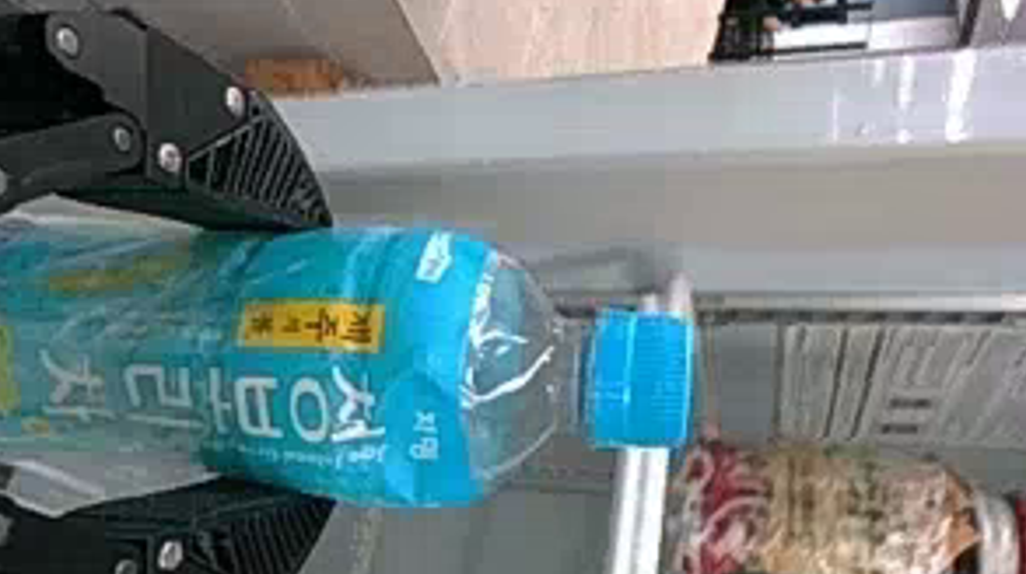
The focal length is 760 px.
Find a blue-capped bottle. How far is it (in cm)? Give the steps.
Location: (351, 362)
Edges: (314, 492), (322, 233)
Size in pixels = sqrt((322 - 314)^2 + (492 - 233)^2) = 259 px
Real size: about 5.3 cm
Distance from the camera = focal length * real size / size in pixels = 760 * 5.3 / 259 = 15.6 cm
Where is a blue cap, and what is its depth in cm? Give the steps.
Location: (635, 397)
Edges: (639, 316), (639, 446)
Size in pixels = 446 - 316 = 130 px
Real size: about 2.9 cm
Distance from the camera = focal length * real size / size in pixels = 760 * 2.9 / 130 = 17.0 cm
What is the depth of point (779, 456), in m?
0.263
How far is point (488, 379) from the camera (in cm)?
15.6
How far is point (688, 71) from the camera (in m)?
0.249
